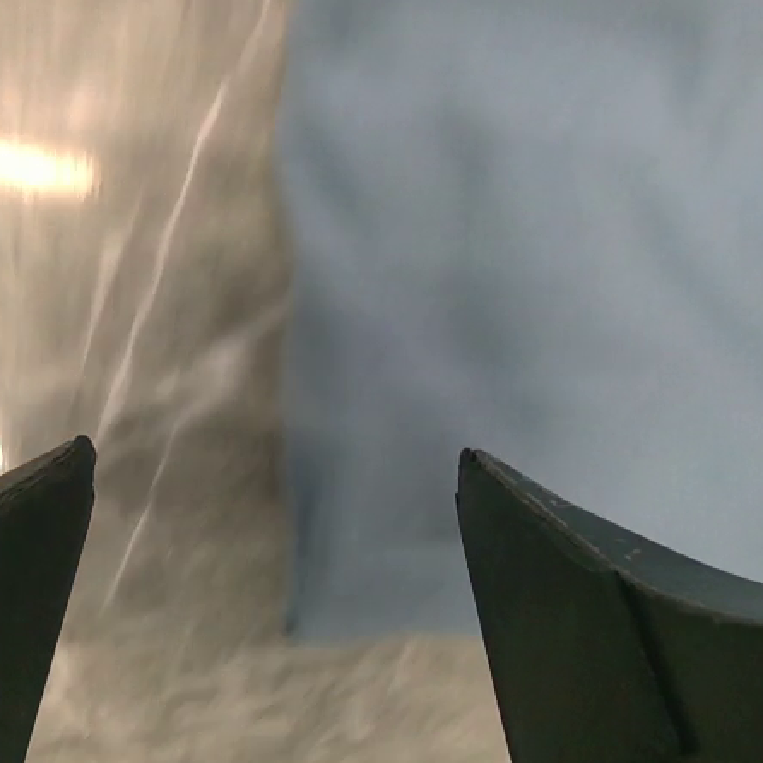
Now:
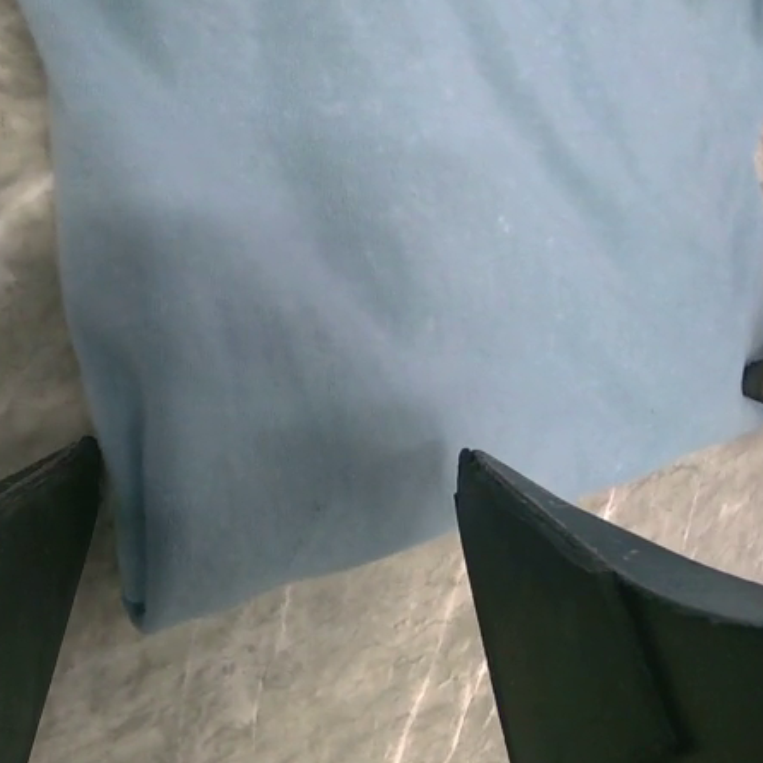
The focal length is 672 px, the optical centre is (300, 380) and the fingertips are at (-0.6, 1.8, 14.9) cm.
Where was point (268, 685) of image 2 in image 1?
[381, 715]
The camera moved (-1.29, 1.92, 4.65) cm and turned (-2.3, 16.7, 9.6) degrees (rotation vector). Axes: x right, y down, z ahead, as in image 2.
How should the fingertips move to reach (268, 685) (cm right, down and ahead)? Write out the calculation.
Match in image 1: (381, 715)
Lens distortion: small
Without the rotation = (381, 715) rotated by (2.3, -16.7, -9.6) degrees = (237, 679)
Parallax in x = 237 - 268 = -31 px
Pixels from centre = 237 - 300 = -63 px
Depth = (focal length × move right - pixels from centre × move ahead) / parallax = (672 × (-1.29) - (-63) × 4.65) / (-31) = (-866.88 - (-292.95)) / (-31) = -573.93 / (-31) = 18.5 cm
Right of the camera = (x - centre x) × depth / focal length = (268 - 300) × 18.5 / 672 = -0.9 cm
Down from the camera = (y - centre y) × depth / focal length = (685 - 380) × 18.5 / 672 = 8.4 cm
Offset = (right, down, depth) - fingertips = (-0.9, 8.4, 18.5) - (-0.6, 1.8, 14.9) = (-0.3, 6.6, 3.6) cm
If I closed now, would that point be between the fingertips? no
